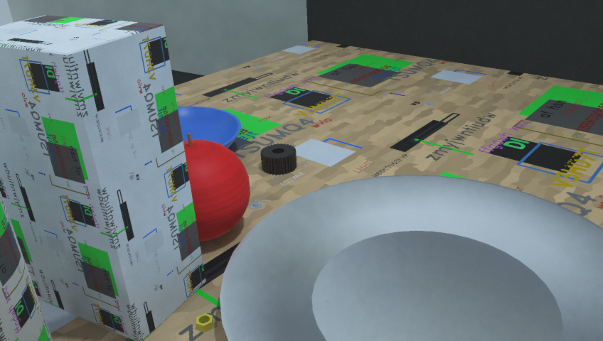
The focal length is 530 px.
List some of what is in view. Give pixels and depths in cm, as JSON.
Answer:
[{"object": "box", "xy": [97, 170], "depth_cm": 26.6}]

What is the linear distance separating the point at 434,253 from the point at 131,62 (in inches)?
9.42

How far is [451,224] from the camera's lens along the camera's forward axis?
0.405 meters

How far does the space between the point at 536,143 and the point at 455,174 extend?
114 mm

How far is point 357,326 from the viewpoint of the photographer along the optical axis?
12.53 inches

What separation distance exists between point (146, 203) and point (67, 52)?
0.096 meters

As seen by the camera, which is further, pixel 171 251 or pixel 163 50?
pixel 171 251

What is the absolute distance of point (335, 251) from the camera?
0.386 meters

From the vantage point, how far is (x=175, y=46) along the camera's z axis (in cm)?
363.7

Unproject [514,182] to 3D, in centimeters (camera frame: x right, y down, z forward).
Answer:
(18.8, 1.1, 47.1)

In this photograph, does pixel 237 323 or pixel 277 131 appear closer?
pixel 237 323

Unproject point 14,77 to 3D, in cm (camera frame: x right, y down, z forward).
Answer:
(-14.3, -4.6, 26.6)

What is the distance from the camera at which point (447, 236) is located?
39.6cm

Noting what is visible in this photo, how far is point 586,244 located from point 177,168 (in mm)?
273

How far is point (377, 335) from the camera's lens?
311 mm

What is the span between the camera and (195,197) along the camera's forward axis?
0.370m

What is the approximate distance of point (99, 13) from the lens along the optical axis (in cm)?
394.3

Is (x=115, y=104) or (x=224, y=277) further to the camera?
(x=224, y=277)
